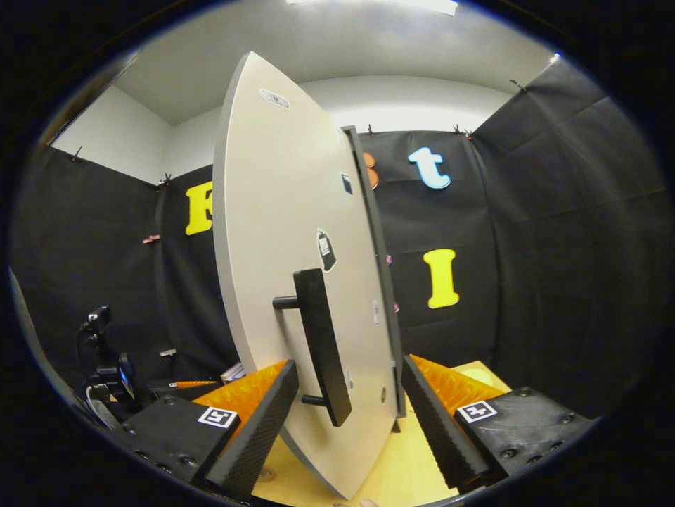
Need the closer of point (525, 309) and point (246, 345) to the camera. Reply in plain English.
Point (246, 345) sits closer.

Please tell me the depth of point (403, 255) as seen from the camera. Reply in plain English.
Depth: 38 inches.

Give me the range from the camera to point (415, 241). Reply in plain English.
It's roughly 38 inches from the lens.

How far into the scene is point (261, 405), counting from the camera? Reply in plain English.
About 3 inches from the camera.

What's the depth to point (430, 184)? Reply in plain English.
About 38 inches.

Can you estimate how far point (415, 241) is from point (461, 408)? Reply in plain English.
Best guess: 38 inches.

Work out how far point (246, 345) is from point (403, 255). Reply in plain English.
36 inches

